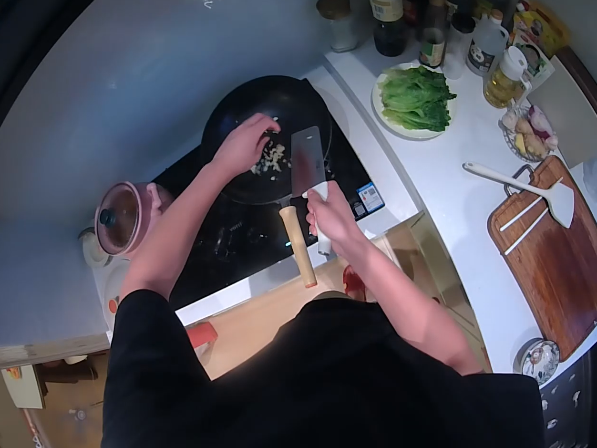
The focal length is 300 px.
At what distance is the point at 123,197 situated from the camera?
2.094 ft

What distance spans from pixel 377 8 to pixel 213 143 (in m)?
0.508

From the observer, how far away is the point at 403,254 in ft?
4.575

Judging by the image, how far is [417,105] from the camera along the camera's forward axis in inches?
22.75

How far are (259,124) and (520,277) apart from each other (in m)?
0.629

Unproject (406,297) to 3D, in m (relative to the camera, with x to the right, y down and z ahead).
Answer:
(0.151, 0.101, 0.384)

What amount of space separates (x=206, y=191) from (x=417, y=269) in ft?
3.870

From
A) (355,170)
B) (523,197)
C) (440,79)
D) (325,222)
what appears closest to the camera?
(325,222)

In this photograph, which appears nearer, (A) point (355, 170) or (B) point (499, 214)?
(B) point (499, 214)

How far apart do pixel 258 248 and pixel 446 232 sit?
0.474 meters

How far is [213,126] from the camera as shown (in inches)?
26.87

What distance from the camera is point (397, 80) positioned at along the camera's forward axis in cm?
59.1

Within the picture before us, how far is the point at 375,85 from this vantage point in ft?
2.066

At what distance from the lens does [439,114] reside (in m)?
0.578

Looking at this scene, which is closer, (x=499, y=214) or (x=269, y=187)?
(x=499, y=214)

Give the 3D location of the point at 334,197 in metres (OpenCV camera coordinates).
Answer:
(0.058, -0.043, 0.481)

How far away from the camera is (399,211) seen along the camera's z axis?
2.280ft

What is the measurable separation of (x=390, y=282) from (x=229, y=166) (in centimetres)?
31.9

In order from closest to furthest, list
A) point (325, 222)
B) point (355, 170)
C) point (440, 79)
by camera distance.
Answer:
point (325, 222) → point (440, 79) → point (355, 170)

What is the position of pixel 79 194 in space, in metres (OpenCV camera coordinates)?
(-0.724, -0.102, 0.784)

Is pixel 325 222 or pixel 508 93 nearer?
pixel 325 222

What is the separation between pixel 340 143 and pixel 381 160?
0.118 metres

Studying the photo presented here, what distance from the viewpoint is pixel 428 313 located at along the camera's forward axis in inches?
14.41
